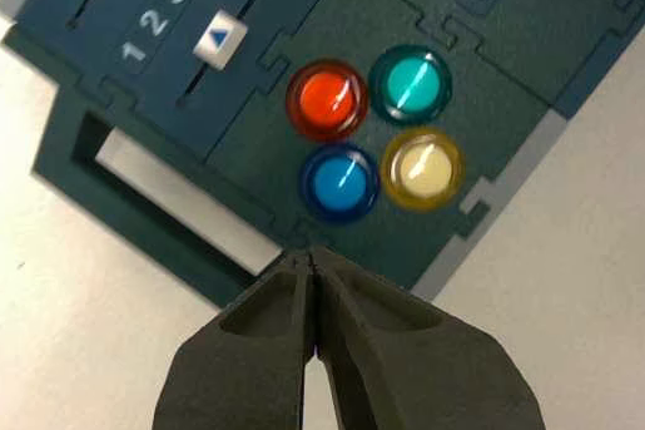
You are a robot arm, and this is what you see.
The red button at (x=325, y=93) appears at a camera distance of 211 millimetres.
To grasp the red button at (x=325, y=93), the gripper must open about 31 millimetres.
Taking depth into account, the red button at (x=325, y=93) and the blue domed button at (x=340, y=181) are 35 millimetres apart.
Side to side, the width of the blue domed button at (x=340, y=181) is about 30 millimetres.
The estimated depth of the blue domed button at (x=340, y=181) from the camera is 214 millimetres.
